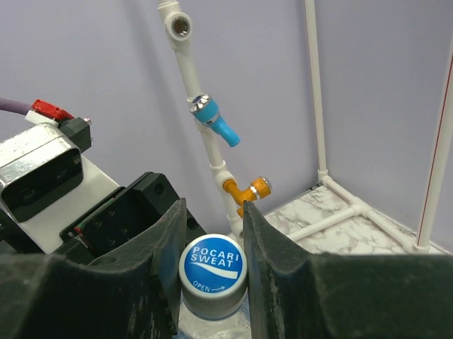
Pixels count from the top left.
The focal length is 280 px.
> Would moving the gripper ahead by 0.33 meters leave its fingertips short of the orange valve at column 260, row 188? Return a boolean.
false
> If someone dragged the orange valve at column 260, row 188 to the white cap at column 213, row 261, would that drag bring the object closer to the camera or farther from it?
closer
> Quick one: is the gripper right or left of the orange valve at column 260, row 188 in the frame?
left
